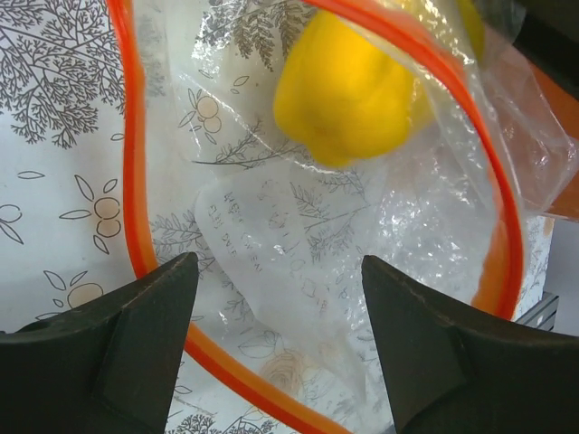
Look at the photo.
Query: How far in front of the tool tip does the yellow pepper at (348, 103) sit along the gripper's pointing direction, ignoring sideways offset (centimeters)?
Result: 4.6 cm
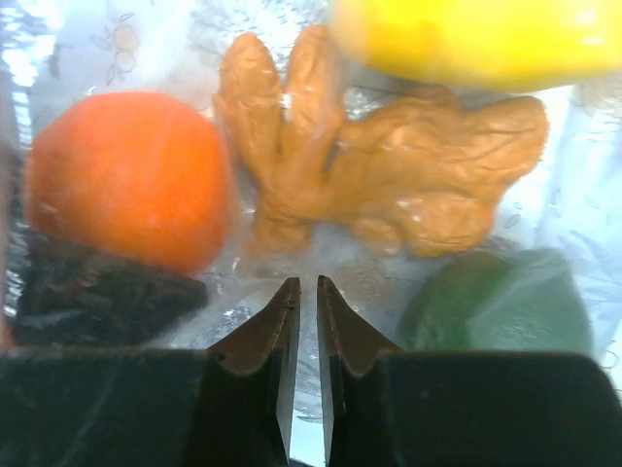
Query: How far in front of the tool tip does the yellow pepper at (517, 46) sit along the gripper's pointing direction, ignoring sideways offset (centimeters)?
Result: 2.9 cm
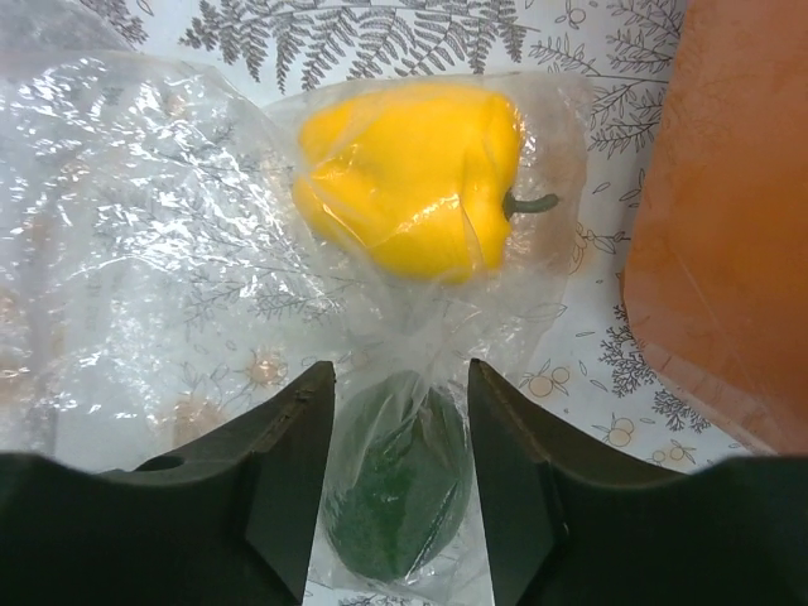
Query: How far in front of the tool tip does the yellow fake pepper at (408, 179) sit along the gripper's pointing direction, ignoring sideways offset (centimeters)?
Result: 6.3 cm
